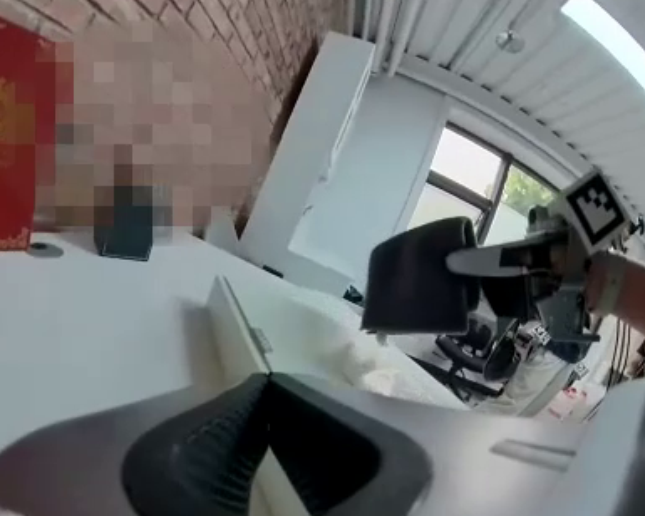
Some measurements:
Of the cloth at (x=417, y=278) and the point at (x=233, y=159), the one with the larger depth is the point at (x=233, y=159).
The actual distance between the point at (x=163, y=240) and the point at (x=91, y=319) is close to 0.390 m.
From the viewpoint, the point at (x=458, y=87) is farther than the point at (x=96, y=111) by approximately 2.008 m.
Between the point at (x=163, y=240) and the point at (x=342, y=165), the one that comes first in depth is the point at (x=163, y=240).
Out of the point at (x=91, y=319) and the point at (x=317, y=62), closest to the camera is the point at (x=91, y=319).
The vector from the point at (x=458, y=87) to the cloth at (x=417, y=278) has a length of 3.023 m.
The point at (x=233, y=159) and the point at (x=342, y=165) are 1.707 m apart.
